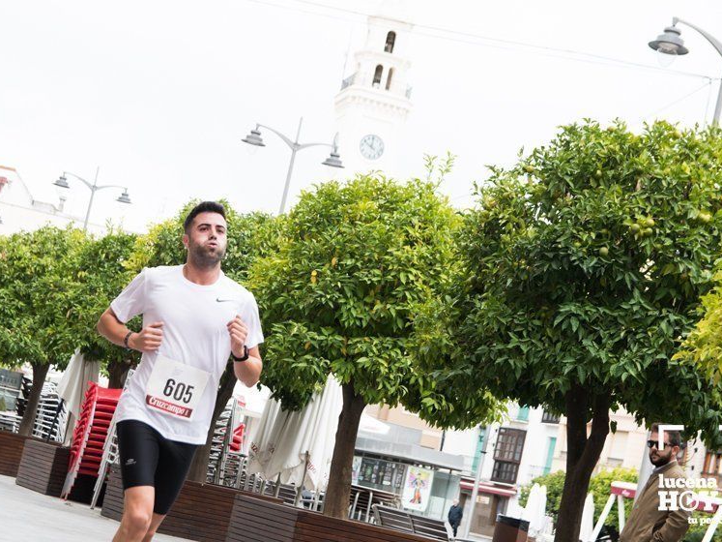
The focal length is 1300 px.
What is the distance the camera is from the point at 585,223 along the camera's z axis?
11496mm

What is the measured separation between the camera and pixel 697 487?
411 inches

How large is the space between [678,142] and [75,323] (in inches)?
702

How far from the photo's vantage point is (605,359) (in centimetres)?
1078

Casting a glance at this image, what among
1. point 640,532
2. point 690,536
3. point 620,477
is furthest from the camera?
point 620,477

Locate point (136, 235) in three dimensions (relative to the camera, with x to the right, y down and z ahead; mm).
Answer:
(-4830, -760, 28005)

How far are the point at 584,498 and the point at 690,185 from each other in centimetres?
317

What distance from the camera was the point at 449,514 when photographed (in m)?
44.1

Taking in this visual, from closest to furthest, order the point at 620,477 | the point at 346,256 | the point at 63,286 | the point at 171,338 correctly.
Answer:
the point at 171,338, the point at 346,256, the point at 63,286, the point at 620,477

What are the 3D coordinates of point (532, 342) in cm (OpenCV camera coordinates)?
(150, 62, 1143)

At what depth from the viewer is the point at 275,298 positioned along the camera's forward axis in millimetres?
16572

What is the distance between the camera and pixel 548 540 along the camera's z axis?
134ft

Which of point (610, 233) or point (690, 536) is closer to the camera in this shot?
point (610, 233)

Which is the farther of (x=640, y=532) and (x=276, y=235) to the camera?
(x=276, y=235)

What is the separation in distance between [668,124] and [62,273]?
64.9 feet

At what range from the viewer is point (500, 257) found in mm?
12148

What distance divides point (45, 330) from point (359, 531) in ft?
50.1

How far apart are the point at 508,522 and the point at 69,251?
12.5m

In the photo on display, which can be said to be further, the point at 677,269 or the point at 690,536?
the point at 690,536

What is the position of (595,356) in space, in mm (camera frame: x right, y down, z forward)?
(1963, 715, 10886)

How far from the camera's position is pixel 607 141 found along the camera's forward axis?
39.3 feet

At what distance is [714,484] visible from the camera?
10.9m

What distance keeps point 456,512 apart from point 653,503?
35.5 meters
